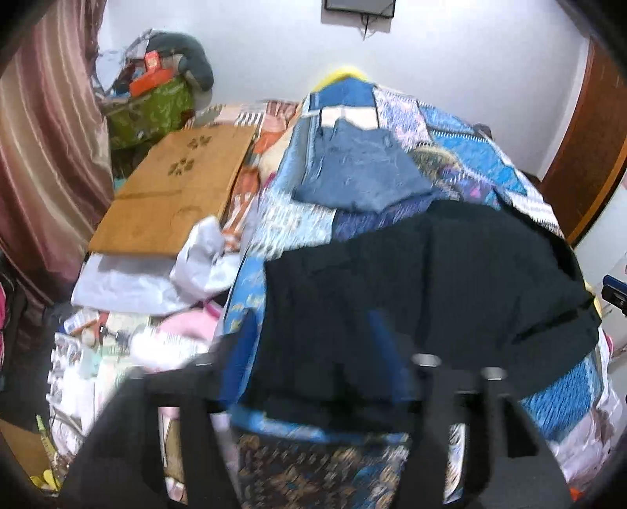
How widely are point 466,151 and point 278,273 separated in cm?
63.0

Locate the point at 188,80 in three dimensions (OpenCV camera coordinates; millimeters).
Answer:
(-790, -1078, 1055)

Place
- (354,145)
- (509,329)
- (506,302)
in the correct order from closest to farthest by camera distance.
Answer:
(509,329)
(506,302)
(354,145)

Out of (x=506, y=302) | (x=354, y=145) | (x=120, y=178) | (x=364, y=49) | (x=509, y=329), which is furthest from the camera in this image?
(x=120, y=178)

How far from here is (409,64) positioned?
1081 millimetres

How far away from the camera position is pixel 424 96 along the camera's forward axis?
1251mm

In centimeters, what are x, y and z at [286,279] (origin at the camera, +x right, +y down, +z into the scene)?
(-3.0, 2.8, 25.0)

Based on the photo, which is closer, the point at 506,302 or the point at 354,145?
the point at 506,302

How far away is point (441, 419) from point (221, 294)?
37.2 centimetres

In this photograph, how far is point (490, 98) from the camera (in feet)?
3.728

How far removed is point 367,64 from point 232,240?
1.409 meters

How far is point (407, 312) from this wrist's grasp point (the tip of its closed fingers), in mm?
101

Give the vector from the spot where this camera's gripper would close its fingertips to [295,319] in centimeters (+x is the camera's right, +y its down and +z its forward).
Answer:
(-1.8, 2.7, 8.8)

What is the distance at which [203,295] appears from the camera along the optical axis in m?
0.349

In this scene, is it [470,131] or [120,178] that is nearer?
[470,131]

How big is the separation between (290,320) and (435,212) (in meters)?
0.212

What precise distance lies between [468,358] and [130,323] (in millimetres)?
541

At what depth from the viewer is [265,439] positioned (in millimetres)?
150

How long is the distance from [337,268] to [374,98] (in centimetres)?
65.8

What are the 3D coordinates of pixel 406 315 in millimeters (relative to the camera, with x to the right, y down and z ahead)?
(78, 53, 190)

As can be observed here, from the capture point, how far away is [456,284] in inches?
7.83

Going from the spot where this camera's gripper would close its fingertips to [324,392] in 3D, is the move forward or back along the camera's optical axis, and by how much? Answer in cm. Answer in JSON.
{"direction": "forward", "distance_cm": 3.5}

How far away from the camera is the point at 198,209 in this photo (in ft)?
1.408

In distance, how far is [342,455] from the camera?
0.131 m

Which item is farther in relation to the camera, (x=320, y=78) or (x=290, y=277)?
(x=320, y=78)

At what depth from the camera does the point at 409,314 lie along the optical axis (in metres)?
0.189

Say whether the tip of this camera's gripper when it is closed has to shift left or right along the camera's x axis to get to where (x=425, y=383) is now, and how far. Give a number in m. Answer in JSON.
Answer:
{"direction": "right", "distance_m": 0.035}
